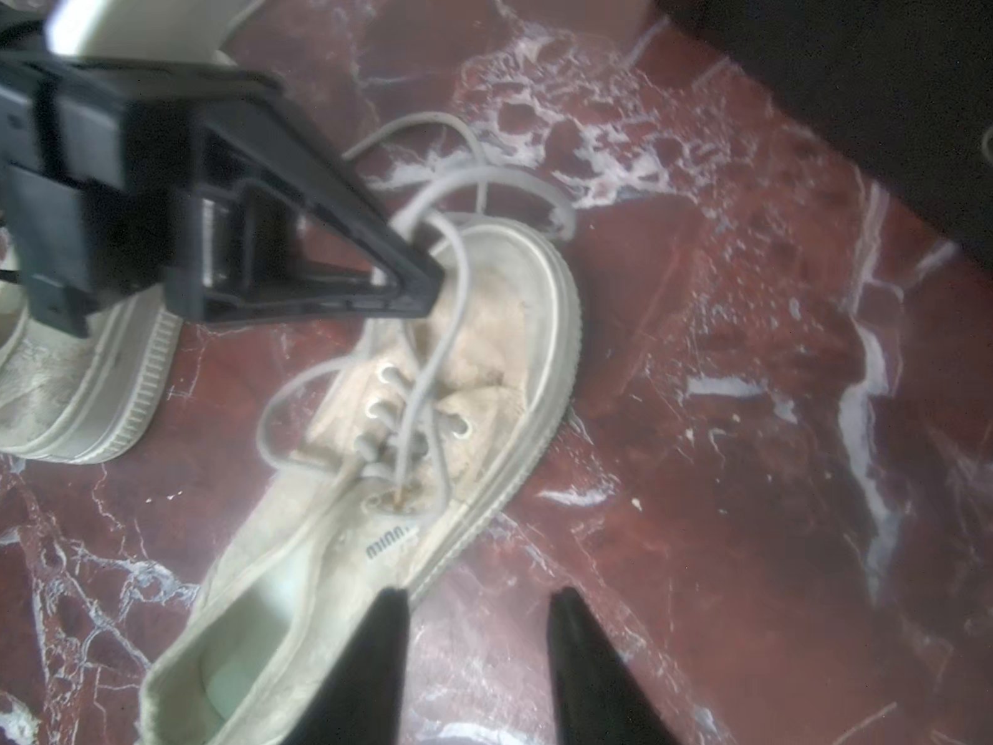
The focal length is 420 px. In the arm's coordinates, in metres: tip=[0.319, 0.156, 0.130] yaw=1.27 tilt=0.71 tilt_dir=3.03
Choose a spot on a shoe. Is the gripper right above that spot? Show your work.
Shoe: at (433, 427)
Spot straight below the gripper: (514, 535)
Error right in the image ≈ -0.030 m
Error up in the image ≈ 0.046 m
Image right, in the arm's axes = (cos(yaw), sin(yaw)) = (cos(1.27), sin(1.27)) = (0.296, 0.955)
Image up, in the arm's axes = (-sin(yaw), cos(yaw)) = (-0.955, 0.296)
Move = error right * image right + error up * image up = -0.030 * (0.296, 0.955) + 0.046 * (-0.955, 0.296) = (-0.053, -0.015) m
New position = tip + move = (0.319, 0.156) + (-0.053, -0.015) = (0.266, 0.141) m
Length of the move = sqrt((-0.053)^2 + (-0.015)^2) = 0.055 m
Lined up (within 0.02 m)? 0.055 >= 0.02, so no
